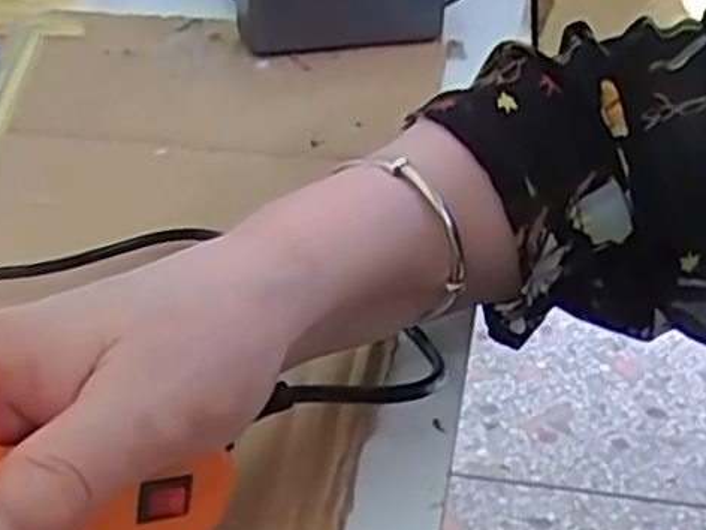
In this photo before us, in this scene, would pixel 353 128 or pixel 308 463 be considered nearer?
pixel 308 463

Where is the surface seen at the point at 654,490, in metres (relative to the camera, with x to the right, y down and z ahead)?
(0.445, 0.333, 1.375)

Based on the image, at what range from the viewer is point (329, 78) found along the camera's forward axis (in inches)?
22.85

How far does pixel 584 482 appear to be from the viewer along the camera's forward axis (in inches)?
54.48

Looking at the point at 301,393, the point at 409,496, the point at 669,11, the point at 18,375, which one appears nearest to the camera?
the point at 18,375

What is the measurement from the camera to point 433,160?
12.55 inches

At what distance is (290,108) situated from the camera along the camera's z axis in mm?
540

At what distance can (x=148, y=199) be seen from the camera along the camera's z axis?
1.520ft

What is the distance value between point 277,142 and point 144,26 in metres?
0.205

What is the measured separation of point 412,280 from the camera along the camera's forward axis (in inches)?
11.75

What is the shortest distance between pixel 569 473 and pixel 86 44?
103.1 centimetres

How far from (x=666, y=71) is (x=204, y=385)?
0.681ft

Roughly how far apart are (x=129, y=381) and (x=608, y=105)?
209 millimetres

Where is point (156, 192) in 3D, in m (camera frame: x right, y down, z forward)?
(-0.098, -0.036, 0.468)

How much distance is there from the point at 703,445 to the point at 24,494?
56.23 inches

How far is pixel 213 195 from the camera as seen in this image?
1.555 feet

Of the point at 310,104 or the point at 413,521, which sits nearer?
the point at 413,521

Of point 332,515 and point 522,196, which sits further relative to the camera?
point 522,196

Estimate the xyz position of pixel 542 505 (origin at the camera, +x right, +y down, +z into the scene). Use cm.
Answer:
(27.3, 34.6, 133.7)

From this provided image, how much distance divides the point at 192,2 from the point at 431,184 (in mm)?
514

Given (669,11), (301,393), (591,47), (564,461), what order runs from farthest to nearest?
(669,11)
(564,461)
(591,47)
(301,393)

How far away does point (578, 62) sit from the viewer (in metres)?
0.348

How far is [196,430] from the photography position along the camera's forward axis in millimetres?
218
